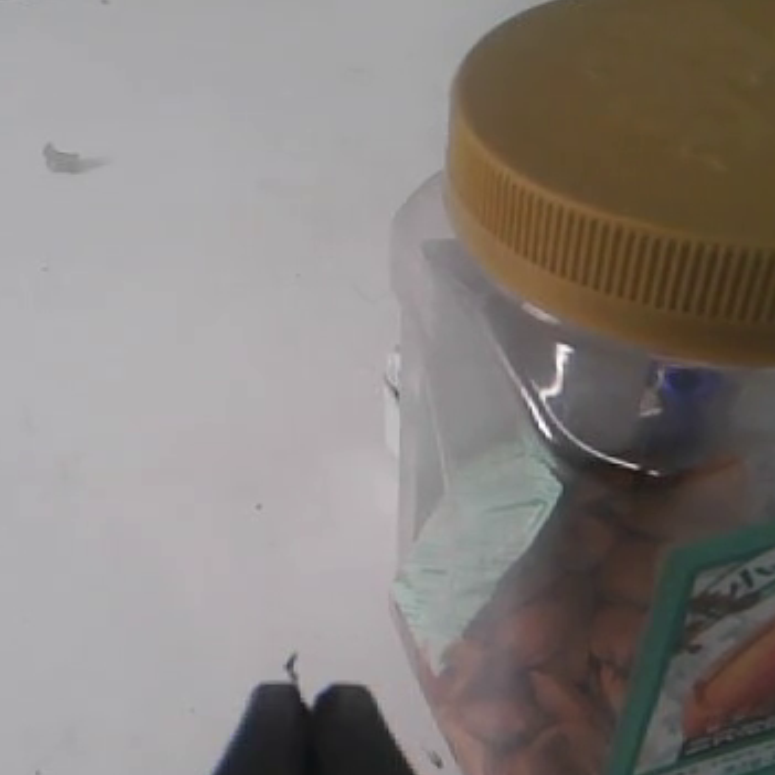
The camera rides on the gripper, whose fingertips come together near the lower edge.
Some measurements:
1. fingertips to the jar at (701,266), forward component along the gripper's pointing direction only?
Around 0.038 metres forward.
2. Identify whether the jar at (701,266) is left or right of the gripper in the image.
Confirmed: right.
